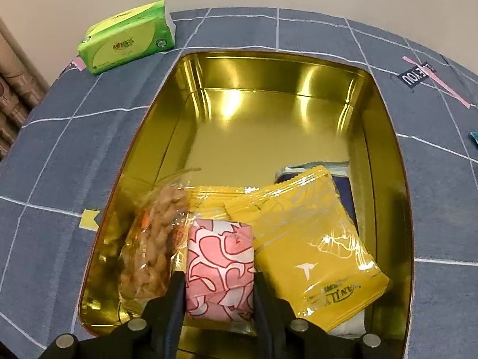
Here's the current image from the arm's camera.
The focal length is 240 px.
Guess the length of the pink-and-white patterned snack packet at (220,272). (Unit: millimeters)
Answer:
48 millimeters
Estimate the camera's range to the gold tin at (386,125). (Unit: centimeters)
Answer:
13.7 centimeters
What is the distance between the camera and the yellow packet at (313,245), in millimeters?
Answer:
121 millimeters
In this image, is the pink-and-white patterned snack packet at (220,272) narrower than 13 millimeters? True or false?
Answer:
False
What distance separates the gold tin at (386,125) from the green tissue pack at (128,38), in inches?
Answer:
12.5 inches
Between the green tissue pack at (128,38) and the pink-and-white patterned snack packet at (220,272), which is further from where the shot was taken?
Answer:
The green tissue pack
